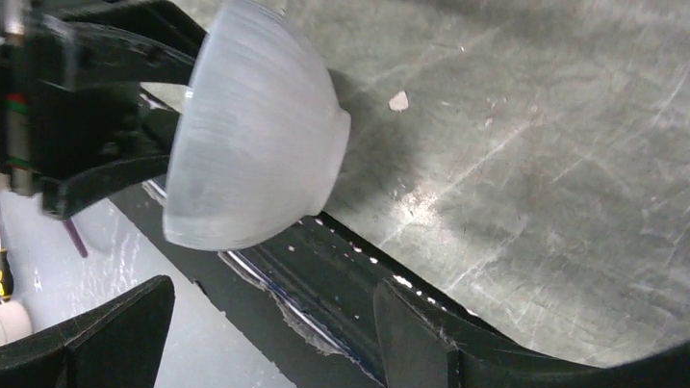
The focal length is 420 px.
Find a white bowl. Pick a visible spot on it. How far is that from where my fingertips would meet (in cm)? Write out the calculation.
Where the fingertips would meet: pixel (273, 281), depth ≈ 14.9 cm
White bowl: pixel (263, 127), depth ≈ 15.6 cm
Forward = object depth - fingertip depth = 15.6 - 14.9 = 0.7 cm
Right of the fingertips ≈ -0.4 cm
Down from the fingertips ≈ -5.6 cm
Distance = √(forward² + right² + down²) = √(0.7² + (-0.4)² + (-5.6)²) = 5.7 cm
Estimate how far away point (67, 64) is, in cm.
14.1
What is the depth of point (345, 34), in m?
0.21
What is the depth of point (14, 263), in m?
0.70
